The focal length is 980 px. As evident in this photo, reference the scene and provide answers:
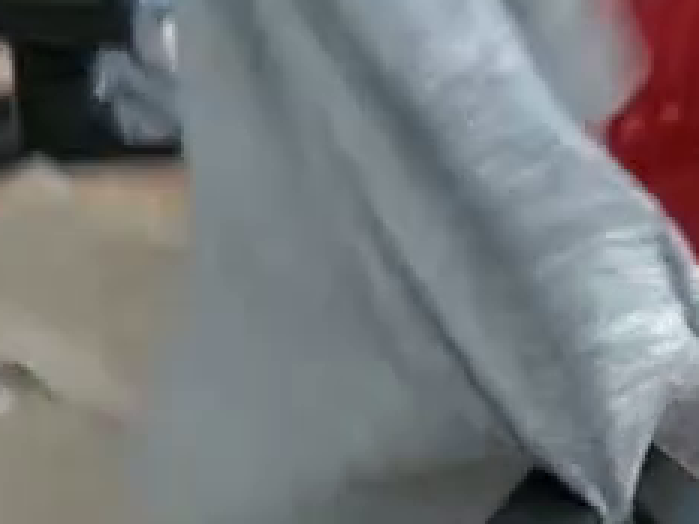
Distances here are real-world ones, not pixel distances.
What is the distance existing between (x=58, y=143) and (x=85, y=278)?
5.21 inches

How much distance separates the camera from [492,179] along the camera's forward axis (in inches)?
4.51

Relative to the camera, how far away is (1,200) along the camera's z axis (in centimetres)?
68.0

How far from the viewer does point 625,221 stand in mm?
111

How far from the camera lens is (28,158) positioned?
706mm

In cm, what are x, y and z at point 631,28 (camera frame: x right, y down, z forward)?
(17.6, -14.6, 60.1)

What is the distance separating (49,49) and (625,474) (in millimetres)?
633

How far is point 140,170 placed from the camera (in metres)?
0.711

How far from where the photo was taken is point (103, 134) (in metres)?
0.704

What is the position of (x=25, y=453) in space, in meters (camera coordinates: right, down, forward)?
(-0.155, 0.095, 0.510)

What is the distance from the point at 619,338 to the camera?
0.103 meters

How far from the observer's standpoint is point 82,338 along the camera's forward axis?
57.3 cm

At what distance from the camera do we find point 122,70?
705mm

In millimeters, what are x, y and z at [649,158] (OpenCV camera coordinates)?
(215, -75, 682)
